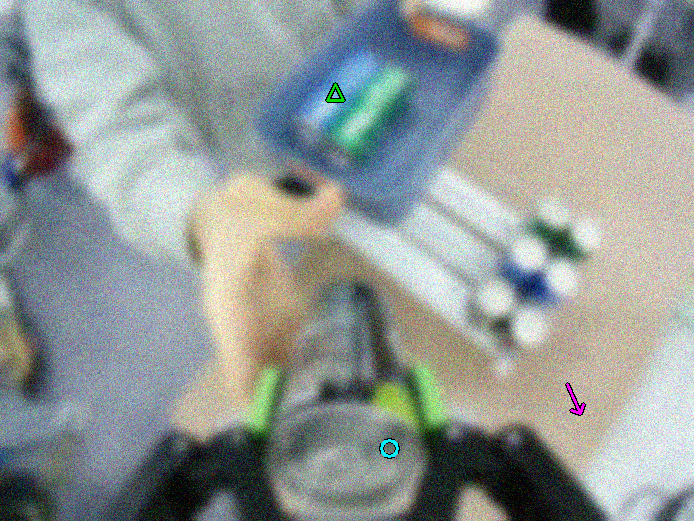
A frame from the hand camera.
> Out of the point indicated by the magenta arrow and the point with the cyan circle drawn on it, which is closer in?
point with the cyan circle drawn on it
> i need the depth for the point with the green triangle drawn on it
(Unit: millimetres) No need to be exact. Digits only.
443
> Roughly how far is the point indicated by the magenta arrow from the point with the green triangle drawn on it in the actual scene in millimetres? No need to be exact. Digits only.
586
